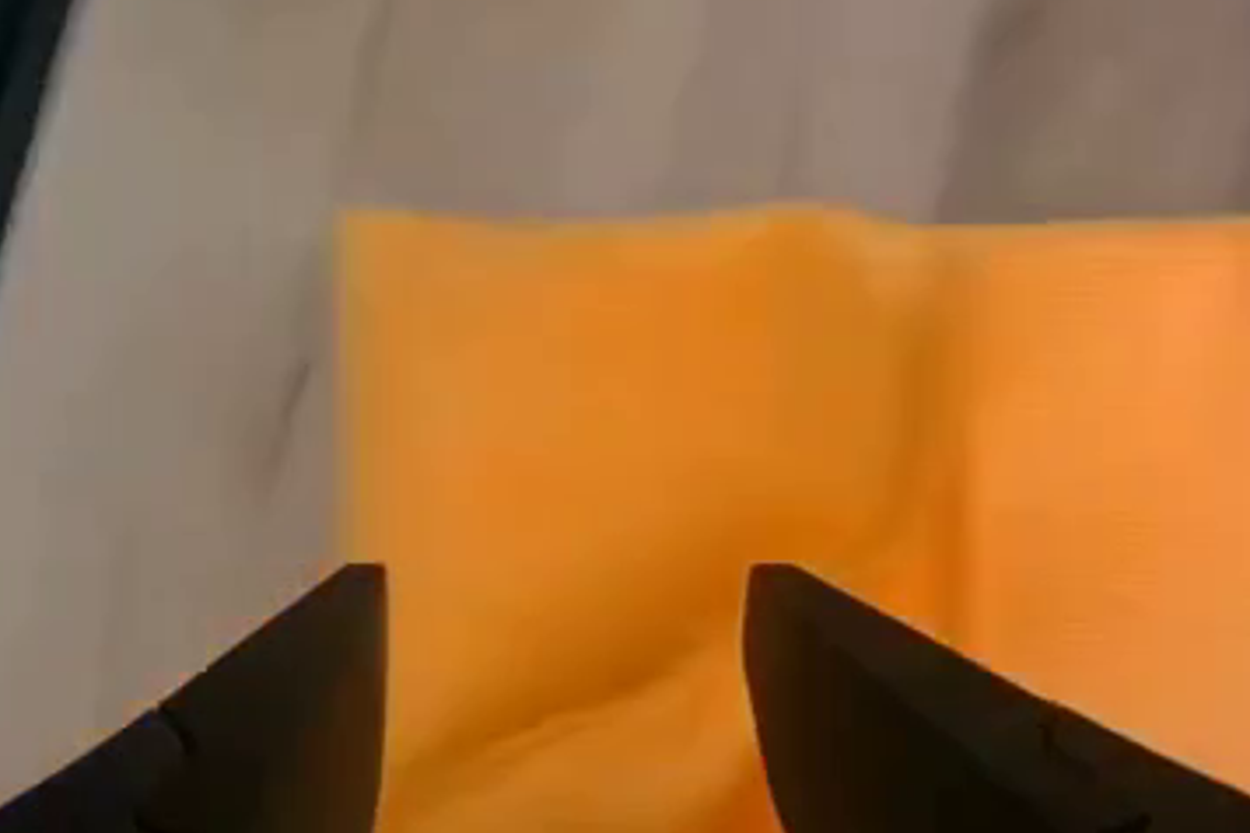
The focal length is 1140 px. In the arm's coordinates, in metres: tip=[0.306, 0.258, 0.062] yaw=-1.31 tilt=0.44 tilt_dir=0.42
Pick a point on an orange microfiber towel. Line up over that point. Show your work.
Orange microfiber towel: at (1192, 456)
Spot straight below the gripper: (579, 565)
Error right in the image: about 0.097 m
Error up in the image: about 0.017 m
Image right, in the arm's axes = (cos(yaw), sin(yaw)) = (cos(-1.31), sin(-1.31)) = (0.258, -0.966)
Image up, in the arm's axes = (-sin(yaw), cos(yaw)) = (0.966, 0.258)
Move = error right * image right + error up * image up = 0.097 * (0.258, -0.966) + 0.017 * (0.966, 0.258) = (0.041, -0.089) m
Goal = tip + move = (0.306, 0.258) + (0.041, -0.089) = (0.347, 0.169) m
Distance to move = sqrt(0.041^2 + (-0.089)^2) = 0.098 m
Already lined up (within 0.02 m)? 0.098 >= 0.02, so no
